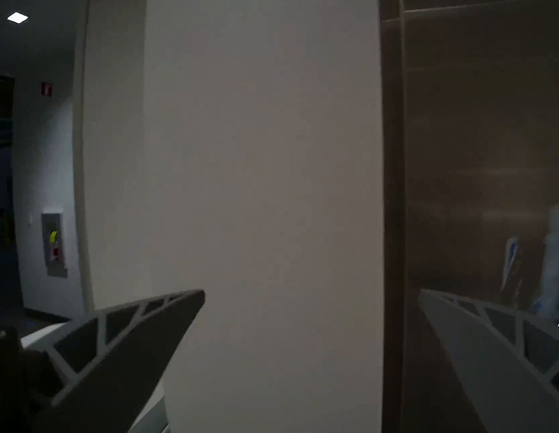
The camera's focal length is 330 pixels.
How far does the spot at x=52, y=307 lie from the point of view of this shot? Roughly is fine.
Around 127 in.

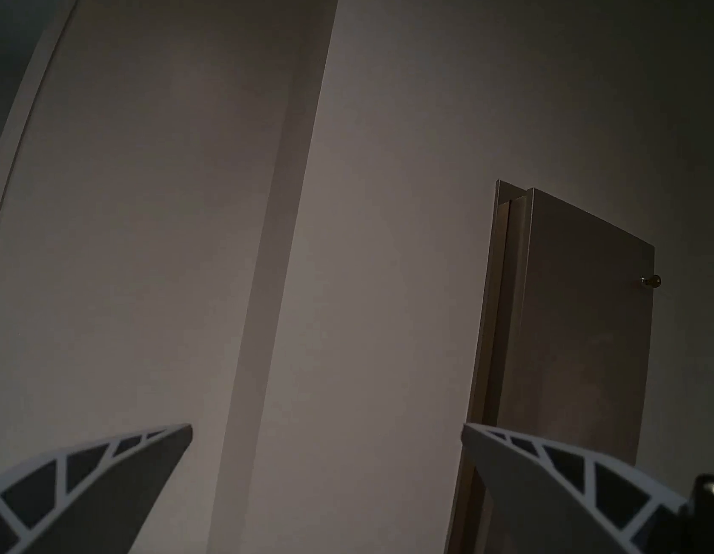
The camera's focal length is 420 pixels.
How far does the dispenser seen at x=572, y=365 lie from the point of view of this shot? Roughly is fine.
Around 23 in.

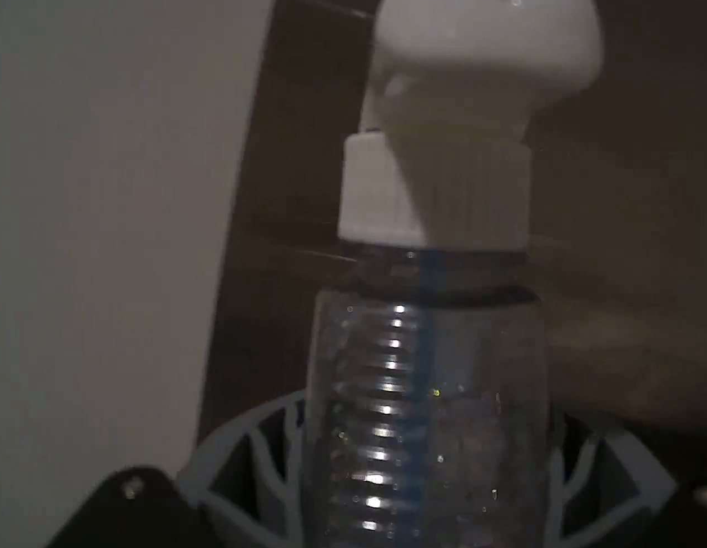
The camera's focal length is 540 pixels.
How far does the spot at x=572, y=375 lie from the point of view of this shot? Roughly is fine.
Around 11 in.

